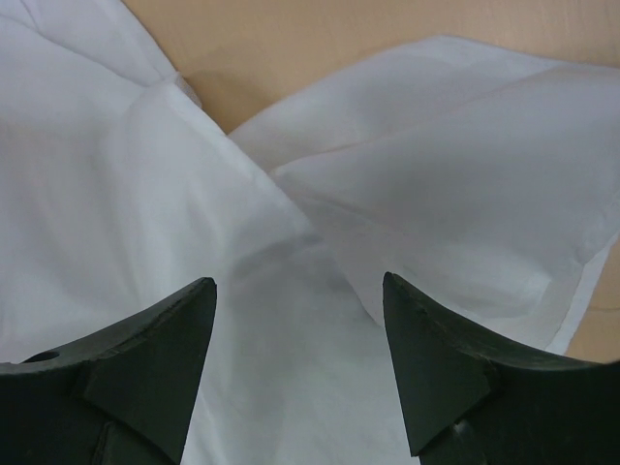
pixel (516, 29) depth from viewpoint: 14.5 centimeters
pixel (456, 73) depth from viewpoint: 15.8 centimeters
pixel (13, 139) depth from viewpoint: 21.9 centimeters
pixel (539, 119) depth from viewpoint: 15.2 centimeters
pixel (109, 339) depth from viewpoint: 8.6 centimeters
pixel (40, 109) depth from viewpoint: 21.6 centimeters
